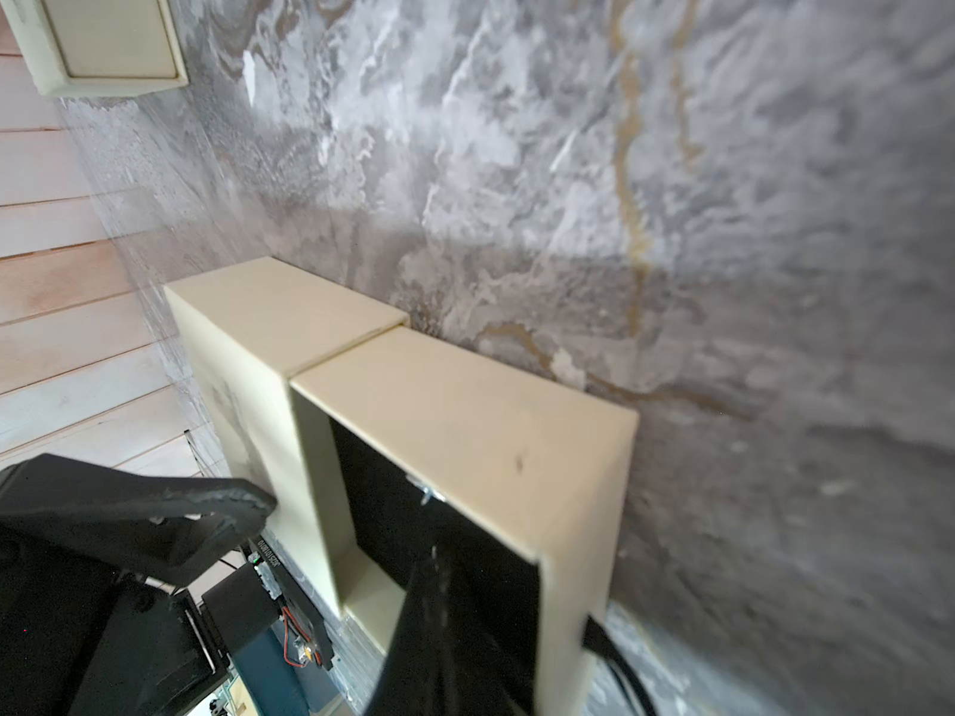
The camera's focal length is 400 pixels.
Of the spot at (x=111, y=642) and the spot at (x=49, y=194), the spot at (x=49, y=194) is lower.
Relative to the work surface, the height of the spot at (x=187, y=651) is 88 mm.
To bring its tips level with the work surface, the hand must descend 20 mm.
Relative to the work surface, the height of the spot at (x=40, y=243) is 56 mm.
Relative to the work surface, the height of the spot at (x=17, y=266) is 83 mm.
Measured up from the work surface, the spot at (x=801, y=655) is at 0 mm.
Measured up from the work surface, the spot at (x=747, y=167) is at 0 mm.
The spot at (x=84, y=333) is 55 mm above the work surface.
